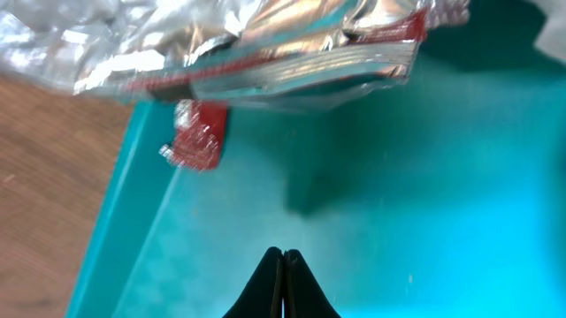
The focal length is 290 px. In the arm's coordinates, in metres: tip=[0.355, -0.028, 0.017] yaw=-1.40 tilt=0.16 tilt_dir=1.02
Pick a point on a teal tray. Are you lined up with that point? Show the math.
Teal tray: pixel (405, 185)
Where the gripper would land: (287, 230)
Error right in the image ≈ 0.040 m
Error up in the image ≈ 0.022 m
Image right, in the arm's axes = (cos(yaw), sin(yaw)) = (cos(-1.40), sin(-1.40)) = (0.170, -0.985)
Image up, in the arm's axes = (-sin(yaw), cos(yaw)) = (0.985, 0.170)
Move = error right * image right + error up * image up = 0.040 * (0.170, -0.985) + 0.022 * (0.985, 0.170) = (0.028, -0.036) m
Target = tip + move = (0.355, -0.028) + (0.028, -0.036) = (0.383, -0.064) m
Distance to move = sqrt(0.028^2 + (-0.036)^2) = 0.046 m
Lined up (within 0.02 m)? 0.046 >= 0.02, so no
